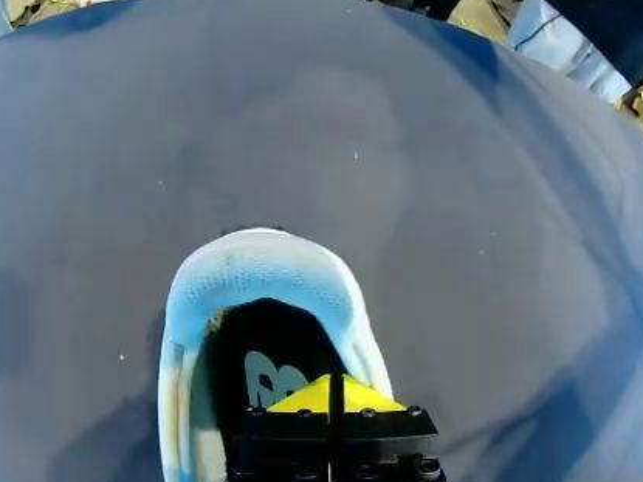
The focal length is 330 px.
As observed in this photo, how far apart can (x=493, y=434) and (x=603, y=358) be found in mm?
156

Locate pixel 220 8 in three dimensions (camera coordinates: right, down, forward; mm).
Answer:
(-103, -231, 255)

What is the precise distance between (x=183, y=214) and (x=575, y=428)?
348 mm

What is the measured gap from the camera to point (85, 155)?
0.18m

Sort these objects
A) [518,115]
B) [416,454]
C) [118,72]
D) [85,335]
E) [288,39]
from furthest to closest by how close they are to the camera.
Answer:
[518,115]
[288,39]
[118,72]
[85,335]
[416,454]

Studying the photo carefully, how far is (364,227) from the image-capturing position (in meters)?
0.20

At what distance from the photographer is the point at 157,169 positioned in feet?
0.63

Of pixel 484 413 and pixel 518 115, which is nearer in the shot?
pixel 484 413

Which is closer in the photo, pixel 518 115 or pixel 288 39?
pixel 288 39

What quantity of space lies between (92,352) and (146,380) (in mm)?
39

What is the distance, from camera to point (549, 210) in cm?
24.7

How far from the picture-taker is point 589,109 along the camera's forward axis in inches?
13.66

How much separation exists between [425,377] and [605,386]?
0.21 m

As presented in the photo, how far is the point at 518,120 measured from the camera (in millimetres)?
279

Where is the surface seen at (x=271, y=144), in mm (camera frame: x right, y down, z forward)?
(-34, -64, 212)

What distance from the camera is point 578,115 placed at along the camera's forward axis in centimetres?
32.7

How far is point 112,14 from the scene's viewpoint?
0.23m

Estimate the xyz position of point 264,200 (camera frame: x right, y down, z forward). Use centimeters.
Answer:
(-3.5, -2.5, 19.8)

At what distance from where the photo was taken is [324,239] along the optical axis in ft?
0.65

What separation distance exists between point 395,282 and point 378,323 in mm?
27

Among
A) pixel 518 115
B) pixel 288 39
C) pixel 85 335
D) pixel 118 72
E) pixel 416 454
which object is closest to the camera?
pixel 416 454

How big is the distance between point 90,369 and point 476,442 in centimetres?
24.5

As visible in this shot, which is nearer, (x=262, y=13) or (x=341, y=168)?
(x=341, y=168)
